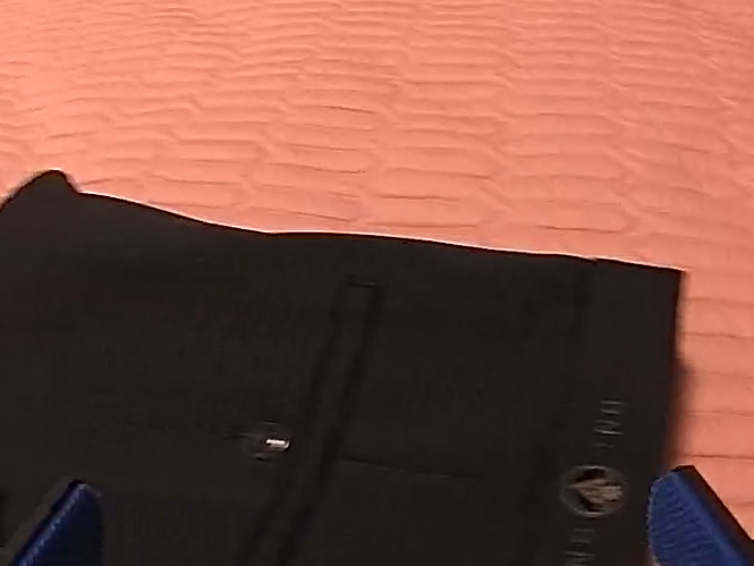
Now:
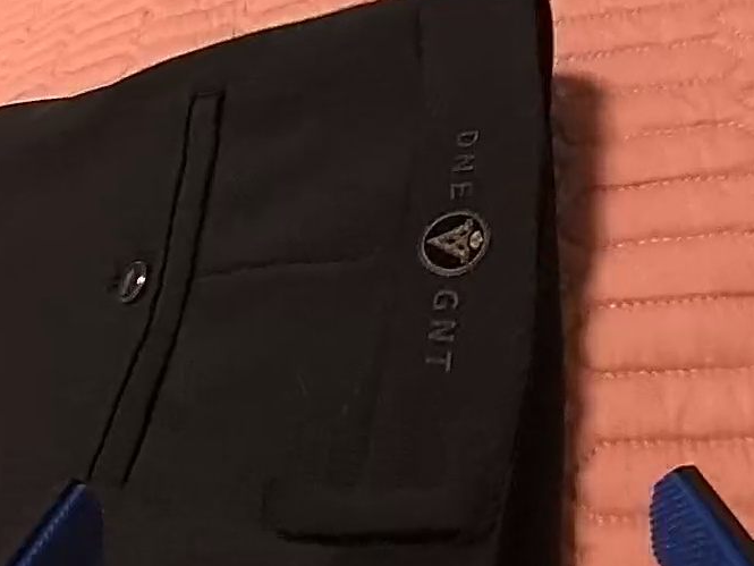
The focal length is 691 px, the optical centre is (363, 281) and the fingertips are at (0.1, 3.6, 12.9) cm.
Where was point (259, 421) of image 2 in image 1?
out of view
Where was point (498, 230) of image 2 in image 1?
[631, 489]
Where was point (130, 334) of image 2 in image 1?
[262, 492]
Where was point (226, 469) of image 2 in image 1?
out of view
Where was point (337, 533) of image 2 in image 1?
out of view
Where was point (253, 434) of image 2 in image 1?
out of view
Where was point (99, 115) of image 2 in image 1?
[230, 254]
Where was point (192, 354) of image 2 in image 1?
[330, 529]
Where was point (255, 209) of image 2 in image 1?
[401, 410]
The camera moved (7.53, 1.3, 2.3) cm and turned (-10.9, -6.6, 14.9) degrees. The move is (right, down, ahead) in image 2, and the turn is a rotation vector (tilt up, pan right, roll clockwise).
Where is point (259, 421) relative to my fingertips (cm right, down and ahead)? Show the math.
Match in image 1: out of view, so can't triangulate
Depth ≈ 16.4 cm
Right of the camera = (x - centre x) × depth / focal length = (259 - 363) × 16.4 / 691 = -2.5 cm
Down from the camera = (y - centre y) × depth / focal length = (421 - 281) × 16.4 / 691 = 3.3 cm
Offset = (right, down, depth) - fingertips = (-2.5, 3.3, 16.4) - (0.1, 3.6, 12.9) = (-2.6, -0.3, 3.5) cm
Is that point where the fingertips would close? no
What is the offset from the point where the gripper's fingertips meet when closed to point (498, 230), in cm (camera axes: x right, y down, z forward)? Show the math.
Match in image 1: (631, 489)
Lens distortion: too large to triangulate
Depth ≈ 15.7 cm
Right of the camera = (x - centre x) × depth / focal length = (498 - 363) × 15.7 / 691 = 3.1 cm
Down from the camera = (y - centre y) × depth / focal length = (230 - 281) × 15.7 / 691 = -1.2 cm
Offset = (right, down, depth) - fingertips = (3.1, -1.2, 15.7) - (0.1, 3.6, 12.9) = (3.0, -4.8, 2.8) cm
Is that point where the fingertips would close? no
